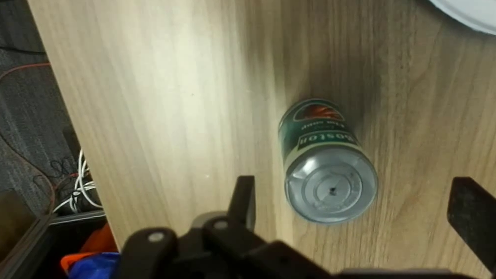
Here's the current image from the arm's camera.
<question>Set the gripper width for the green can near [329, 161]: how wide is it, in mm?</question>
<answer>It's about 41 mm across.</answer>
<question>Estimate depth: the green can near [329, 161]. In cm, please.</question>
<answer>Estimated at 16.7 cm.</answer>
